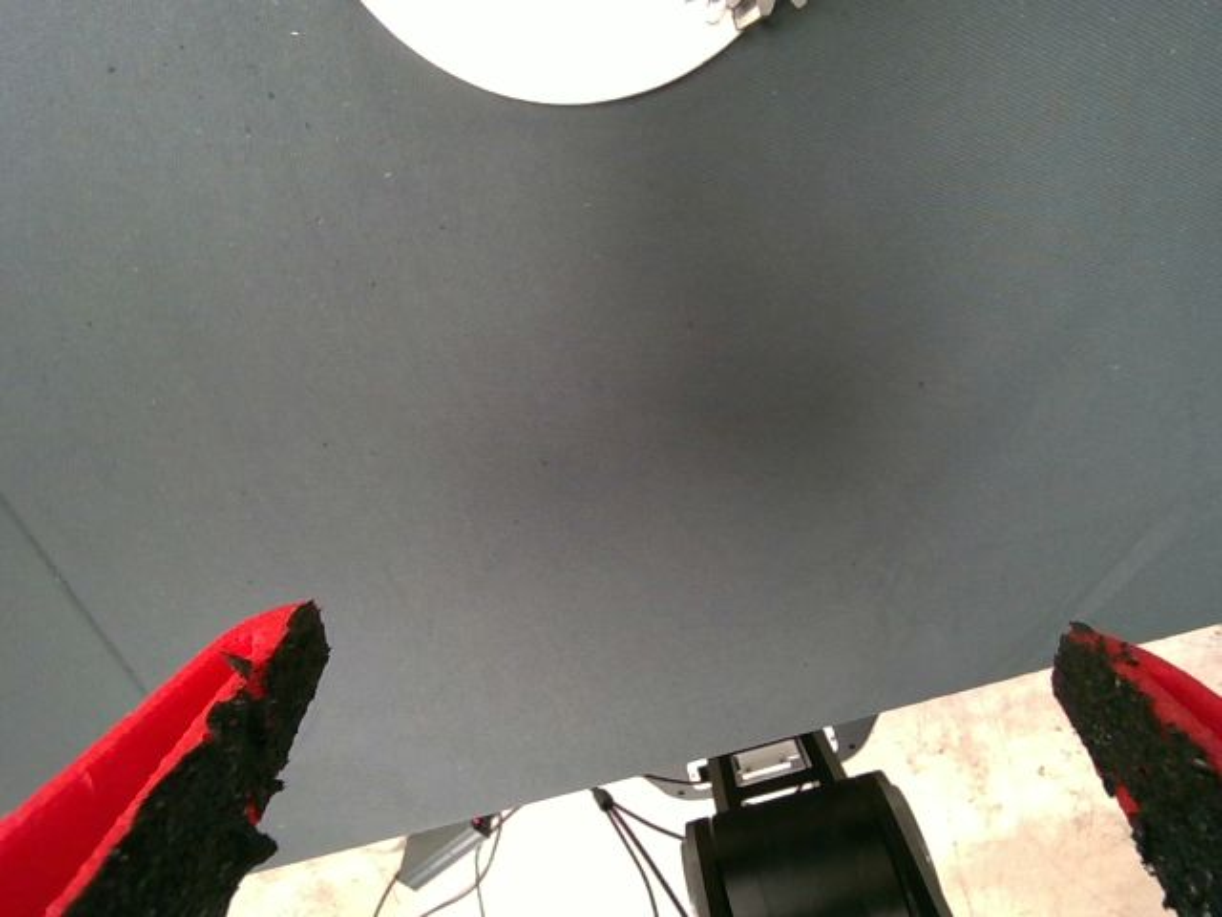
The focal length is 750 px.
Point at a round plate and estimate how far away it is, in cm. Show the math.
Position in the image: (558, 52)
Opposite edges: (417, 52), (718, 52)
Size in the image = 718 − 417 = 301 px
True size ≈ 8.2 cm
Distance from the camera = focal length × true size / size in the image = 750 × 8.2 / 301 = 20.4 cm
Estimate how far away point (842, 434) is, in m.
0.259
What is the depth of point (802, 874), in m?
0.562
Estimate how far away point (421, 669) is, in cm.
28.9
